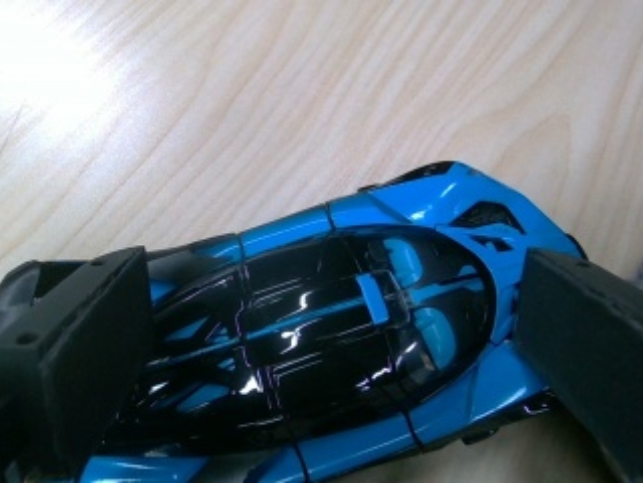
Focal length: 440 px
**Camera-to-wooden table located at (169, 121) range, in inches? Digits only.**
6.3

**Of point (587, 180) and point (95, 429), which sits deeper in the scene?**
point (587, 180)

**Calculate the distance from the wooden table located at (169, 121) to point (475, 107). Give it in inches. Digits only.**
4.5

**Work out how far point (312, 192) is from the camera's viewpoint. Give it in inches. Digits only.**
5.8

